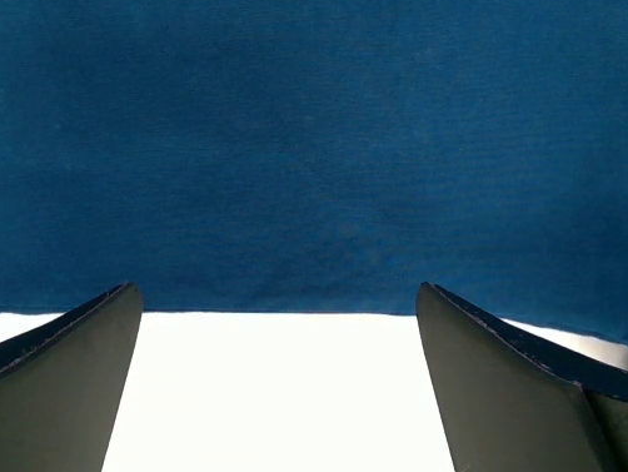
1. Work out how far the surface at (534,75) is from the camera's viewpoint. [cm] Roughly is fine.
About 19 centimetres.
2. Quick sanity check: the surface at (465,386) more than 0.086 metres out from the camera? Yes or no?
Yes.
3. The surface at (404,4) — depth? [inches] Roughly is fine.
About 7 inches.
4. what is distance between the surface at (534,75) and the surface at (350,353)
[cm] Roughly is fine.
About 13 centimetres.
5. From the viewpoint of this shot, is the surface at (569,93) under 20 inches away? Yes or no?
Yes.
